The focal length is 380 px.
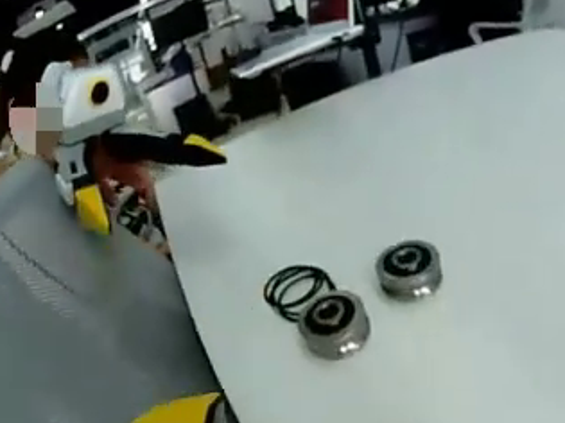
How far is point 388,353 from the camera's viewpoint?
19.6cm

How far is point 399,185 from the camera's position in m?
0.343

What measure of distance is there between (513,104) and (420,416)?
17.21 inches

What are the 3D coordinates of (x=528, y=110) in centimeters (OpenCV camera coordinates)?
(30.4, -13.5, 39.7)

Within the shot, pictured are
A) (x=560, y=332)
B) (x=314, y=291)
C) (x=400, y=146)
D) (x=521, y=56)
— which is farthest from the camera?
(x=521, y=56)

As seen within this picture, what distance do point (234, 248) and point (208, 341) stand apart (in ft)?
0.361

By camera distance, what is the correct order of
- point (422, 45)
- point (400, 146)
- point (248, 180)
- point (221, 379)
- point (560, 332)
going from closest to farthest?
point (560, 332)
point (221, 379)
point (400, 146)
point (248, 180)
point (422, 45)

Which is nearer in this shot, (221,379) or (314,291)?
(221,379)

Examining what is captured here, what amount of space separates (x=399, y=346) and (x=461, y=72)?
1.984ft

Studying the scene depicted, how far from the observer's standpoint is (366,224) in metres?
0.309

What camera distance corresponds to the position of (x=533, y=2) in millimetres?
1442

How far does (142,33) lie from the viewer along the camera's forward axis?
4840 millimetres

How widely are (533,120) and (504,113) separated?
4.7 cm

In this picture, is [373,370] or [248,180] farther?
[248,180]

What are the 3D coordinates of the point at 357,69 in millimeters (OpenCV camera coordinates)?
(435, -901, 2249)

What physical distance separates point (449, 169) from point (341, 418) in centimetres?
25.9

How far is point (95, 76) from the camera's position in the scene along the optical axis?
0.317m

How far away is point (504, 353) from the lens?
0.162 metres

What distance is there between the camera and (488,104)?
447 millimetres

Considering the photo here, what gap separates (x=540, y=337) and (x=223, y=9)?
232.62 inches

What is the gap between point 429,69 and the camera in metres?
0.706

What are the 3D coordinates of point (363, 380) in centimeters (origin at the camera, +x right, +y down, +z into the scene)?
(3.9, 9.1, 18.7)

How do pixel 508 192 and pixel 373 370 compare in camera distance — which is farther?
pixel 508 192
